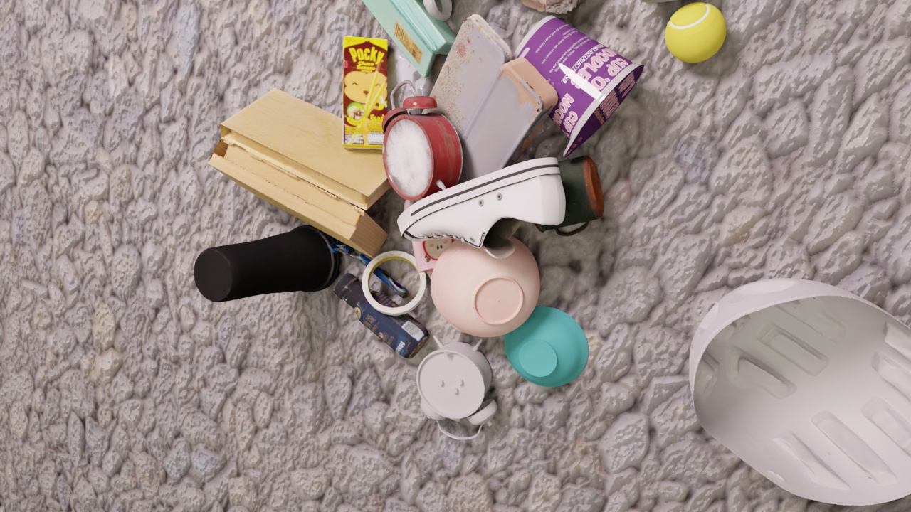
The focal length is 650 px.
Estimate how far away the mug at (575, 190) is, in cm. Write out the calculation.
Opposite edges: (570, 159), (570, 235)
Real span ≈ 9.8 cm
Apparent span = 235 - 159 = 76 px
Distance = focal length · real span / apparent span = 650 · 9.8 / 76 = 83.8 cm
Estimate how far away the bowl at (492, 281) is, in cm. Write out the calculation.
Opposite edges: (430, 287), (540, 287)
Real span ≈ 14.6 cm
Apparent span = 540 - 430 = 110 px
Distance = focal length · real span / apparent span = 650 · 14.6 / 110 = 86.3 cm
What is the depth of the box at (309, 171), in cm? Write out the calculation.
Opposite edges: (218, 141), (386, 233)
Real span ≈ 27.6 cm
Apparent span = √((386 - 218)² + (233 - 141)²) = 192 px
Distance = focal length · real span / apparent span = 650 · 27.6 / 192 = 93.4 cm
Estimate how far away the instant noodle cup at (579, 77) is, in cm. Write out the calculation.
Opposite edges: (635, 64), (563, 156)
Real span ≈ 14.0 cm
Apparent span = √((635 - 563)² + (156 - 64)²) = 117 px
Distance = focal length · real span / apparent span = 650 · 14.0 / 117 = 77.8 cm
